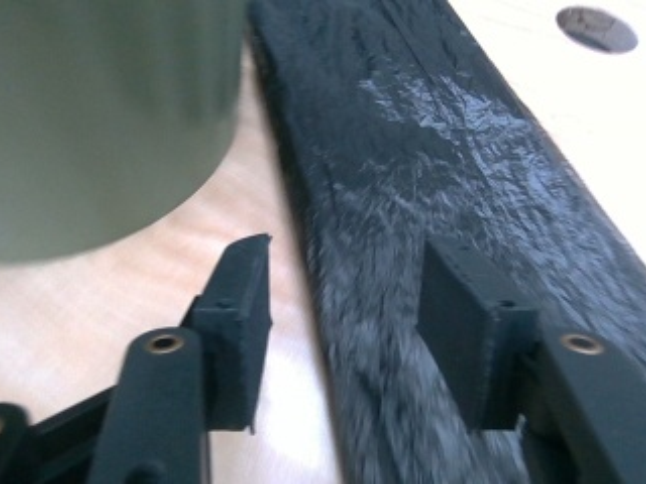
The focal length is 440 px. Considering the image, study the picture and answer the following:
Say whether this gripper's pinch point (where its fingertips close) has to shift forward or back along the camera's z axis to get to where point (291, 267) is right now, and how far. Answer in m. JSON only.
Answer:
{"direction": "forward", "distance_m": 0.048}

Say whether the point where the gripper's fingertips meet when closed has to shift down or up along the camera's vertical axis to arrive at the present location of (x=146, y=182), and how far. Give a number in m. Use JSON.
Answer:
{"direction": "up", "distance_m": 0.027}

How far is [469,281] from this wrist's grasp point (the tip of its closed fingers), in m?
0.039

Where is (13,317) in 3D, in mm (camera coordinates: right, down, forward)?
(-100, 25, 138)

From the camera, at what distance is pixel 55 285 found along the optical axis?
0.146 meters

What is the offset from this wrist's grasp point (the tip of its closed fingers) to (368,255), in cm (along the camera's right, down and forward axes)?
(1.1, -0.2, 5.2)

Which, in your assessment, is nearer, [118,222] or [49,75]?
[49,75]

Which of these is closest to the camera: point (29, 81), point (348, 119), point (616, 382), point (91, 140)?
point (616, 382)

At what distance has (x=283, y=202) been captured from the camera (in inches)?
6.93

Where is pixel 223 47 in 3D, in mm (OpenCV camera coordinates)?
(-33, -65, 144)

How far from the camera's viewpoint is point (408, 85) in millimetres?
212

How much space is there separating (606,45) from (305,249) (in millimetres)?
240

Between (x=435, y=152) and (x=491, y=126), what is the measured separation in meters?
0.038

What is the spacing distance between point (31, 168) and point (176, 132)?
0.145ft

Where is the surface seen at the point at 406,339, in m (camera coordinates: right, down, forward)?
(0.028, 0.033, 0.148)

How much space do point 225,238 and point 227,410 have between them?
0.095m

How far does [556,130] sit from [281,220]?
0.147 metres

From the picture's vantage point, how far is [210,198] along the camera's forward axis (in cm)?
17.3

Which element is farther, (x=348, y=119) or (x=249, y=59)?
(x=249, y=59)

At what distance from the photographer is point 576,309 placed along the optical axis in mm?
162

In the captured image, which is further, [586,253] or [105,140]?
[586,253]

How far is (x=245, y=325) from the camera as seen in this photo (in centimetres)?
7.2

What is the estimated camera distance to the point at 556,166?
20.1 cm

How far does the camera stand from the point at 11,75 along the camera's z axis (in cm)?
9.8

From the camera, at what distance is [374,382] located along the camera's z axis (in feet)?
0.457

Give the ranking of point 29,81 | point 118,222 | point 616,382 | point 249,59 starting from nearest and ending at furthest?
point 616,382 < point 29,81 < point 118,222 < point 249,59

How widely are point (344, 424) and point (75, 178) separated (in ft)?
0.357
